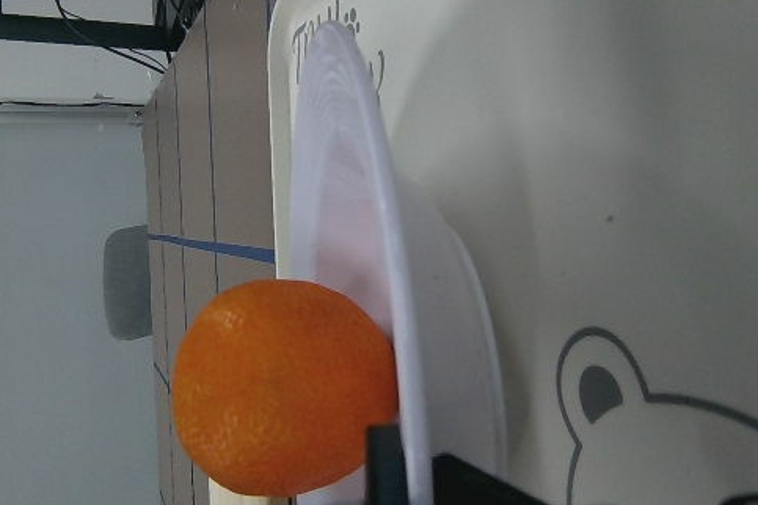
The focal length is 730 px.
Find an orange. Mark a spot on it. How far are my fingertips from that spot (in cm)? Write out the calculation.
Where the fingertips would meet: pixel (414, 471), depth ≈ 16.0 cm
Orange: pixel (283, 366), depth ≈ 21.3 cm
Ahead = object depth - fingertip depth = 21.3 - 16.0 = 5.3 cm
Right of the fingertips ≈ -3.5 cm
Down from the fingertips ≈ -1.2 cm
Straight-line distance = sqrt(ahead^2 + right^2 + down^2) = sqrt(5.3^2 + (-3.5)^2 + (-1.2)^2) = 6.5 cm
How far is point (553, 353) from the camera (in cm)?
20.3
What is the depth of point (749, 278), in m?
0.14
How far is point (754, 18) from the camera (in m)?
0.14
